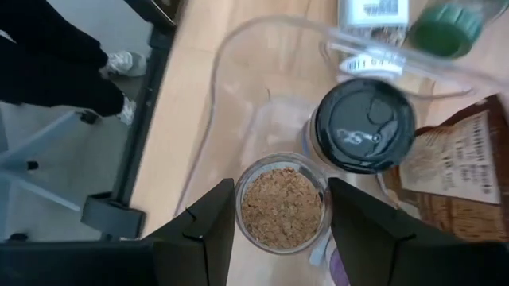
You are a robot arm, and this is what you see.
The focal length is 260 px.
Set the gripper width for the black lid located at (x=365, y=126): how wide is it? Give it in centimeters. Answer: about 4.3 cm
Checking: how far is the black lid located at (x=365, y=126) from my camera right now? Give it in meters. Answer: about 0.112 m
